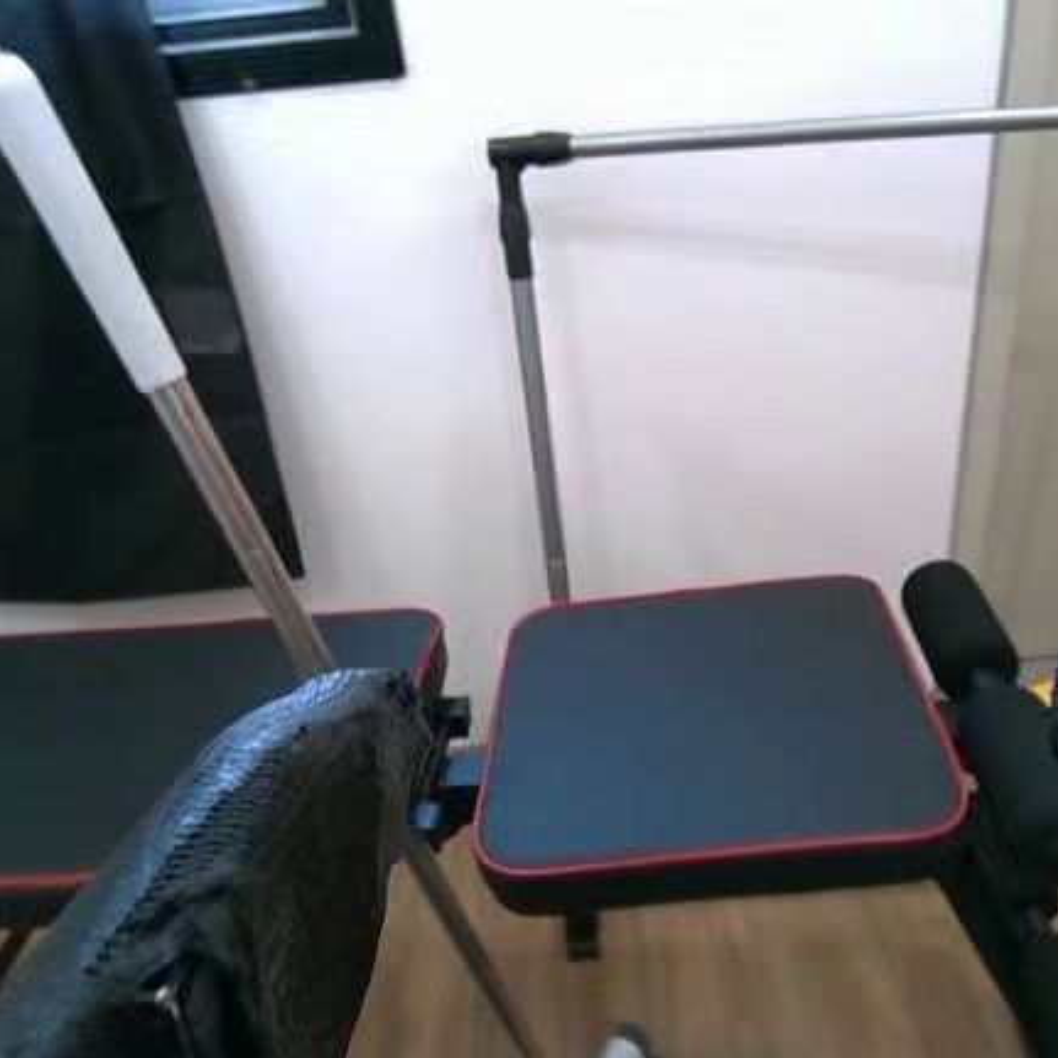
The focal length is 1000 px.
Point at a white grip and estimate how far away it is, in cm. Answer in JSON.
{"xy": [6, 92], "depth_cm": 34.8}
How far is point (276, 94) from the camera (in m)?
0.824
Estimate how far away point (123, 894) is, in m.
0.064
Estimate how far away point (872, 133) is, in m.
0.747
